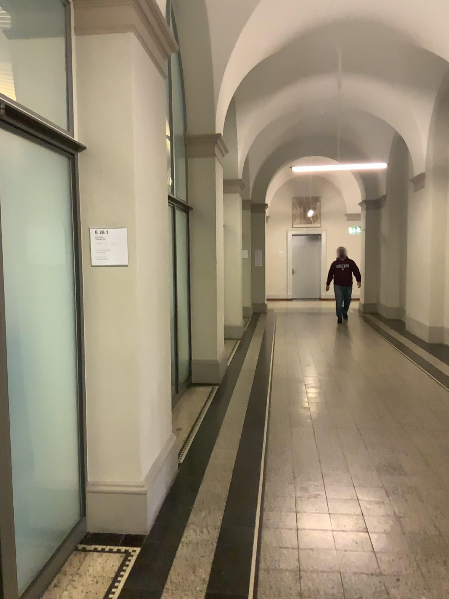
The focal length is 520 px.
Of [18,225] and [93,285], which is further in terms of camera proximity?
[93,285]

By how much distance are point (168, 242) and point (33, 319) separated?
1321 mm

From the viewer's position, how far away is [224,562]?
267 cm

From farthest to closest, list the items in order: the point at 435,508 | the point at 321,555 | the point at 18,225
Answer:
the point at 435,508 → the point at 321,555 → the point at 18,225

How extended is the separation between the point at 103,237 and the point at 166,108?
1.18 meters

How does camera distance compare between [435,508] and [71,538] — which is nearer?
[71,538]

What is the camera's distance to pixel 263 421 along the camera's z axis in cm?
488

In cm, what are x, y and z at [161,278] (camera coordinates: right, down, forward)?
(-42, -14, 345)

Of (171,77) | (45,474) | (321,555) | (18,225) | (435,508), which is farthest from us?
(171,77)

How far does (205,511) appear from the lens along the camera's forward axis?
3207 millimetres

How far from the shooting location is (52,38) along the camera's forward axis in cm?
248

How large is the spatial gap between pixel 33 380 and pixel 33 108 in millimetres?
1473

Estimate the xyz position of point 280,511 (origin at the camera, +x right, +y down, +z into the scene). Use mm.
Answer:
(345, 1305, 3198)

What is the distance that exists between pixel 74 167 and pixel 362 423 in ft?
11.2

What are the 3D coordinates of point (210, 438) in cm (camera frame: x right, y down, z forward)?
(-12, 119, 445)

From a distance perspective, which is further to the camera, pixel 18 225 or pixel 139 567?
pixel 139 567

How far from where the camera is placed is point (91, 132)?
2846mm

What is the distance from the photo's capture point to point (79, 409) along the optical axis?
2.98 metres

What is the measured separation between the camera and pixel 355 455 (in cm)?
407

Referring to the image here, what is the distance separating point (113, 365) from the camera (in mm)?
2943

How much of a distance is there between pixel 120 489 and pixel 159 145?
7.09 feet

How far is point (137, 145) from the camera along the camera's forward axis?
286cm

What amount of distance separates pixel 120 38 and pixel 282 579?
2.91 m
